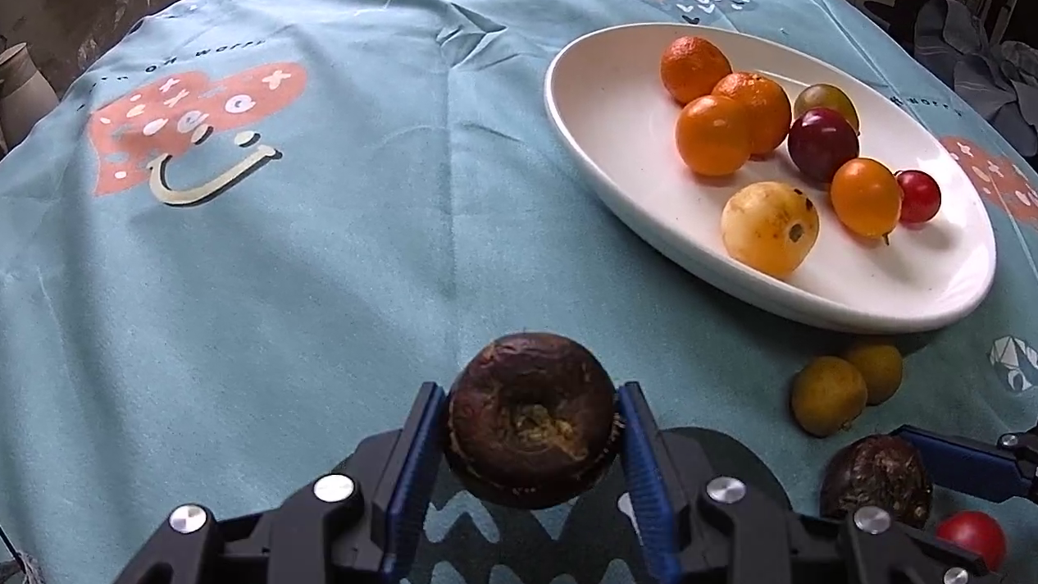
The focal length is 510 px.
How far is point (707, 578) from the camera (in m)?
0.064
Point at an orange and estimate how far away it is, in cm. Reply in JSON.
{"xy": [694, 65], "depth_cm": 25.6}
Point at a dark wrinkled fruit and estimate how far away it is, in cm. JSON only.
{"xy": [534, 424], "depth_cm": 10.6}
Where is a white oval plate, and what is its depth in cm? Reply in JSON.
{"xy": [612, 109], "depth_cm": 25.8}
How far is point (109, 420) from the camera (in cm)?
12.3
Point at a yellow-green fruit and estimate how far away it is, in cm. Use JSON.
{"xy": [830, 394], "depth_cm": 13.8}
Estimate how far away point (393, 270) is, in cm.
18.3
